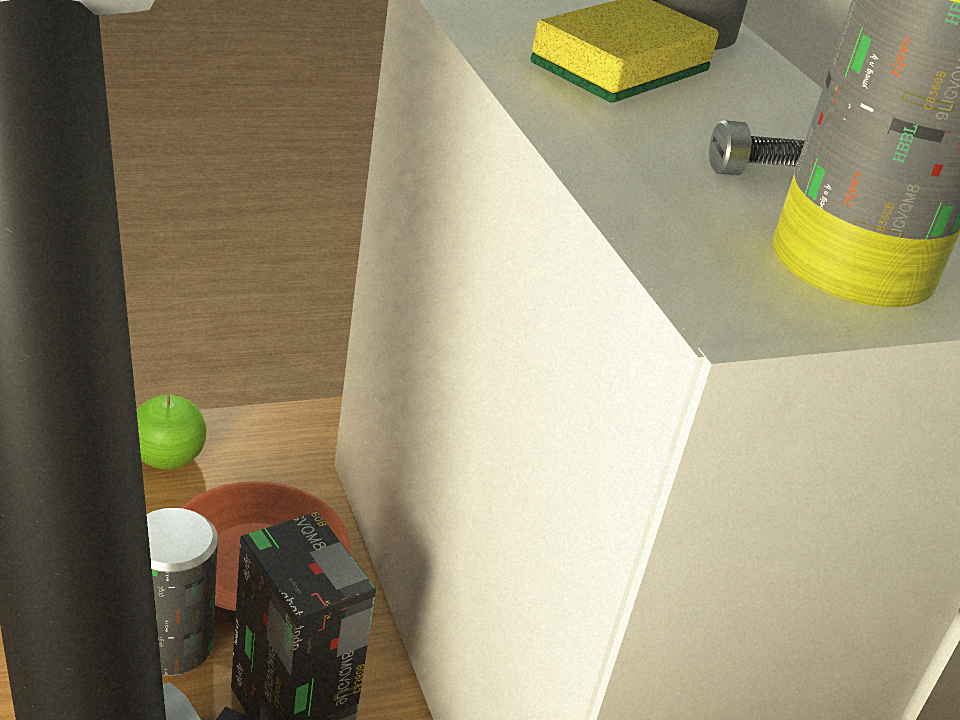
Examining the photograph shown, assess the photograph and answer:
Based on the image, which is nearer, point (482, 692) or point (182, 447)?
point (482, 692)

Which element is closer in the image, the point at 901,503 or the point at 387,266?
the point at 901,503

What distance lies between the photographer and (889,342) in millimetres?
615

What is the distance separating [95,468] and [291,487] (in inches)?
21.10

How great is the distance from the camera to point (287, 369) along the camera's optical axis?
2.596 m

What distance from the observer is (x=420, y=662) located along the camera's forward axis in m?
1.011

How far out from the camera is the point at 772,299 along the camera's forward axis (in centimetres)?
63.2

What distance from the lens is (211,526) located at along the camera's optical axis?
0.954 m

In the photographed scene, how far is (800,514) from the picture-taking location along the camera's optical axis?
670mm

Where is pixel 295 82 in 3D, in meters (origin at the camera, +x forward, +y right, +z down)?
(3.696, -0.534, -0.803)

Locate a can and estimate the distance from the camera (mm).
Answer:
(183, 586), 929 mm

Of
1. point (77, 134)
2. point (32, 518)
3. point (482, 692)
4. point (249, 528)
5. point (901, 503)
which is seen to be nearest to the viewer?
point (77, 134)

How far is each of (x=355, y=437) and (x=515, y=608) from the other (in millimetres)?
361

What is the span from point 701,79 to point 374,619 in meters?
0.514

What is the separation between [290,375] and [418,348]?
65.57 inches

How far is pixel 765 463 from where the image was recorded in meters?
0.634

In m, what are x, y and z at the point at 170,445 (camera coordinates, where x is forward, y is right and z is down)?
(1.135, -0.275, 0.076)

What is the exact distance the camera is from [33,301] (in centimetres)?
56.5

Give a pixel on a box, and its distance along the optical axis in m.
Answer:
(300, 623), 0.845 m
